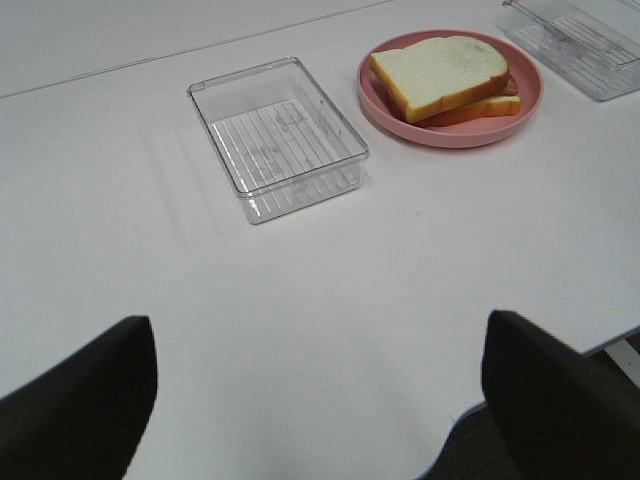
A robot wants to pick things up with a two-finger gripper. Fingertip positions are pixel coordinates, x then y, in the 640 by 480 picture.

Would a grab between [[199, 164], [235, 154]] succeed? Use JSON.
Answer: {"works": true}

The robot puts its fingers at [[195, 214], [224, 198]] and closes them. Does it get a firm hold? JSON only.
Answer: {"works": false, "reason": "finger_hits_object"}

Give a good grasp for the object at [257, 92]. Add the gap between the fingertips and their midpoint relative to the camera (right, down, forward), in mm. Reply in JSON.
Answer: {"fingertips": [[322, 151], [377, 150]], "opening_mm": 56, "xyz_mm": [33, -70, 511]}

